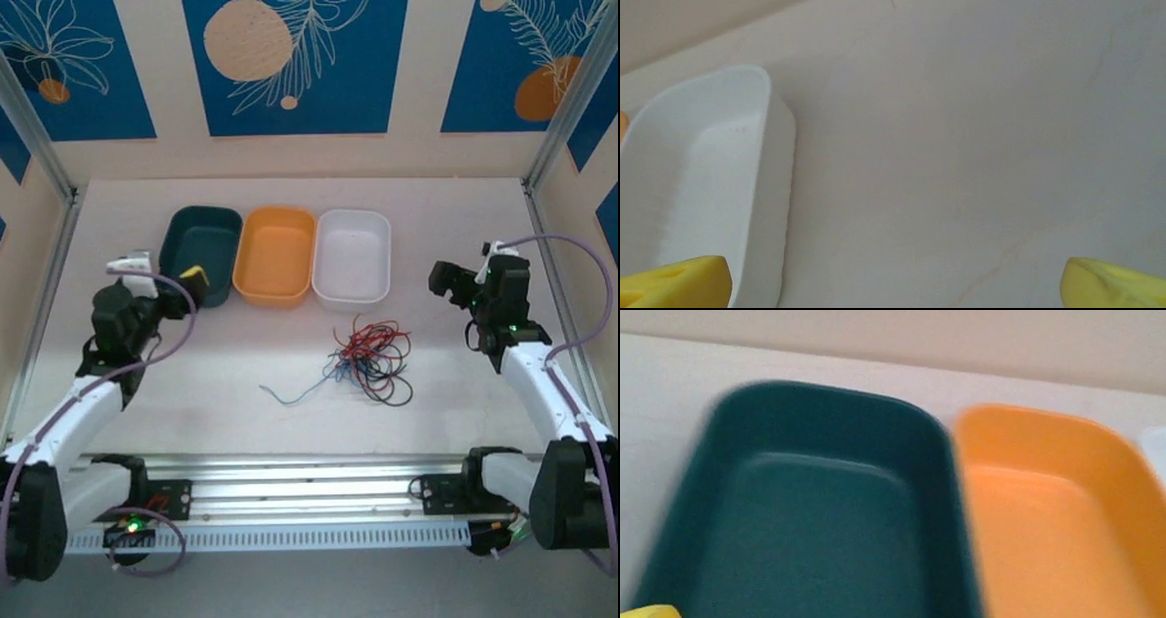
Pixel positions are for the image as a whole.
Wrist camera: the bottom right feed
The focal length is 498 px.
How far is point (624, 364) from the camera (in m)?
0.428
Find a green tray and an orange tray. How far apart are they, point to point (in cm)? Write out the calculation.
Green tray: at (810, 572), depth ≈ 31.6 cm
Orange tray: at (1076, 561), depth ≈ 37.9 cm
Difference across the image ≈ 18.8 cm
Depth difference = 37.9 - 31.6 = 6.3 cm
Straight-line distance = √(difference across the image² + depth difference²) = √(18.8² + 6.3²) = 19.8 cm
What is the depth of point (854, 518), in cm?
35.7
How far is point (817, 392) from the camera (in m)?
0.361
